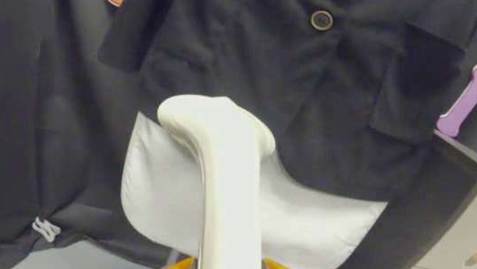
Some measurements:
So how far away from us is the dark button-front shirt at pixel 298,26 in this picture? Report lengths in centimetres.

Roughly 28.1 cm

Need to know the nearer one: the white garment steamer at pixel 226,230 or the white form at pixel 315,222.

The white garment steamer

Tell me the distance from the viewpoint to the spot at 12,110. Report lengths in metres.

Roughly 0.749 m

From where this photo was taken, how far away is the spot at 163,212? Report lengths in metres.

Roughly 0.336 m

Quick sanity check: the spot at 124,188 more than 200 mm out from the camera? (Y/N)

Y

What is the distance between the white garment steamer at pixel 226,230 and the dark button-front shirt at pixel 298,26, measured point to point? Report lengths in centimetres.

Roughly 24.7 cm

